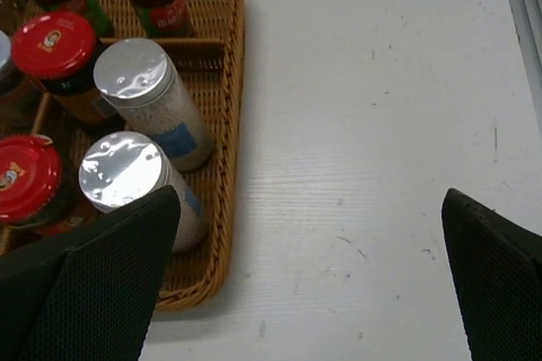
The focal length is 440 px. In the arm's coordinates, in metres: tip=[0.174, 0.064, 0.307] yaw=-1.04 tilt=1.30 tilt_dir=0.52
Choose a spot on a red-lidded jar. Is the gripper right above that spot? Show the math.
Red-lidded jar: at (23, 187)
Spot straight below the gripper: (306, 293)
Error right in the image ≈ -0.203 m
Error up in the image ≈ 0.053 m
Image right, in the arm's axes = (cos(yaw), sin(yaw)) = (cos(-1.04), sin(-1.04)) = (0.506, -0.862)
Image up, in the arm's axes = (-sin(yaw), cos(yaw)) = (0.862, 0.506)
Move = error right * image right + error up * image up = -0.203 * (0.506, -0.862) + 0.053 * (0.862, 0.506) = (-0.057, 0.202) m
Target = tip + move = (0.174, 0.064) + (-0.057, 0.202) = (0.117, 0.266) m
Distance to move = sqrt((-0.057)^2 + 0.202^2) = 0.210 m
Lined up (within 0.02 m)? 0.210 >= 0.02, so no
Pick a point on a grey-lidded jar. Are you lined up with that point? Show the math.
Grey-lidded jar: at (138, 78)
Spot straight below the gripper: (306, 293)
Error right in the image ≈ -0.132 m
Error up in the image ≈ 0.138 m
Image right, in the arm's axes = (cos(yaw), sin(yaw)) = (cos(-1.04), sin(-1.04)) = (0.506, -0.862)
Image up, in the arm's axes = (-sin(yaw), cos(yaw)) = (0.862, 0.506)
Move = error right * image right + error up * image up = -0.132 * (0.506, -0.862) + 0.138 * (0.862, 0.506) = (0.052, 0.184) m
Target = tip + move = (0.174, 0.064) + (0.052, 0.184) = (0.226, 0.248) m
Distance to move = sqrt(0.052^2 + 0.184^2) = 0.191 m
Lined up (within 0.02 m)? 0.191 >= 0.02, so no
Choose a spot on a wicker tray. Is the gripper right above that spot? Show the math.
Wicker tray: at (208, 59)
Spot straight below the gripper: (306, 293)
Error right in the image ≈ -0.118 m
Error up in the image ≈ 0.248 m
Image right, in the arm's axes = (cos(yaw), sin(yaw)) = (cos(-1.04), sin(-1.04)) = (0.506, -0.862)
Image up, in the arm's axes = (-sin(yaw), cos(yaw)) = (0.862, 0.506)
Move = error right * image right + error up * image up = -0.118 * (0.506, -0.862) + 0.248 * (0.862, 0.506) = (0.154, 0.227) m
Target = tip + move = (0.174, 0.064) + (0.154, 0.227) = (0.328, 0.291) m
Distance to move = sqrt(0.154^2 + 0.227^2) = 0.274 m
Lined up (within 0.02 m)? 0.274 >= 0.02, so no
